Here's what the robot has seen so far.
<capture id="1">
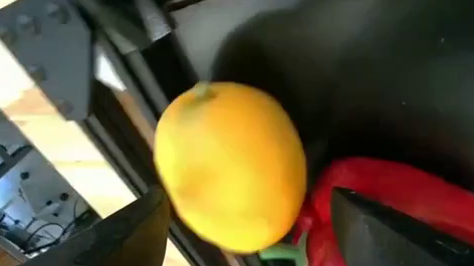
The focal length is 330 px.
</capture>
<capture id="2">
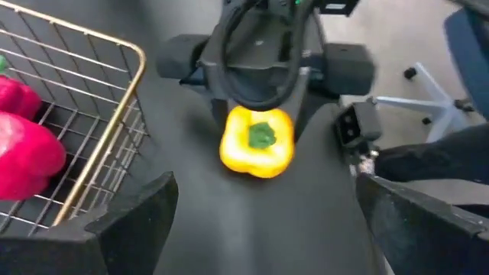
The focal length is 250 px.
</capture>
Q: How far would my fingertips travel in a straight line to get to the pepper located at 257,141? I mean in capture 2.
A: about 5.2 inches
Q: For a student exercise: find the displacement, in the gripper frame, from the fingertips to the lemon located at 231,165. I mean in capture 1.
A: 0.3 inches left, 0.5 inches up, 0.1 inches forward
